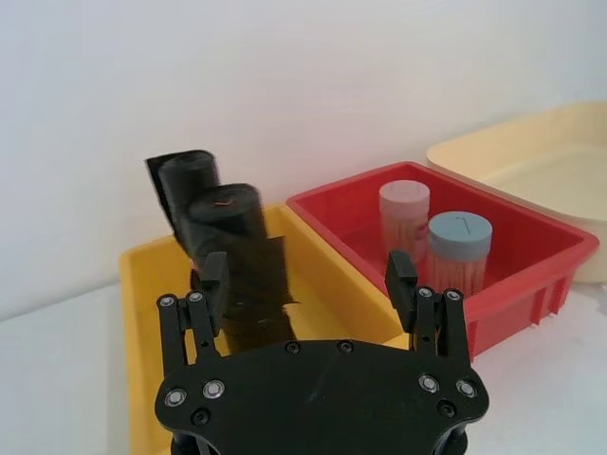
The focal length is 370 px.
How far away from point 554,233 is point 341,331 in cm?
21.2

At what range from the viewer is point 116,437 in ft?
0.908

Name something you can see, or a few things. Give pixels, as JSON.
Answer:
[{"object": "garbage bag", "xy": [238, 246]}]

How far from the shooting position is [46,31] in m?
0.316

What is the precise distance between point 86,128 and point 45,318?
0.204m

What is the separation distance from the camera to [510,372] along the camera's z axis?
297mm

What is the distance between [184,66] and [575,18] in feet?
2.291

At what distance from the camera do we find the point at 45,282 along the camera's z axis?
1.330 ft

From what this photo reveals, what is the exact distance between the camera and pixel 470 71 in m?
0.590

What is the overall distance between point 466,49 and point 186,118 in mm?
443

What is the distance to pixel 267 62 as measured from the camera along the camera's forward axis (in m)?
0.419

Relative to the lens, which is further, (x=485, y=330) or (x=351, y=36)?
(x=351, y=36)

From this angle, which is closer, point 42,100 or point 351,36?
point 42,100

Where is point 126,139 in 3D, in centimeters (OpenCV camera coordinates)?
(-18.1, -9.2, 38.2)

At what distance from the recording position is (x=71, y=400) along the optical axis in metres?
0.308

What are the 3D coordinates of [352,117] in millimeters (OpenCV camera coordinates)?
(67, -151, 503)

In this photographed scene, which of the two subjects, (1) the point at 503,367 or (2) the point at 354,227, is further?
(2) the point at 354,227

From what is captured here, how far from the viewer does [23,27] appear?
0.309 metres
